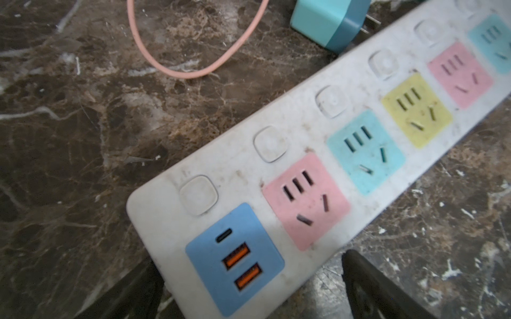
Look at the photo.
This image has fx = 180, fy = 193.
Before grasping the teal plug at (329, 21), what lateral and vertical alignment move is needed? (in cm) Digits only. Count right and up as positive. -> [+5.1, +11.1]
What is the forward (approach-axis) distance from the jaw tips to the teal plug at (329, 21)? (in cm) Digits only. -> 7.9
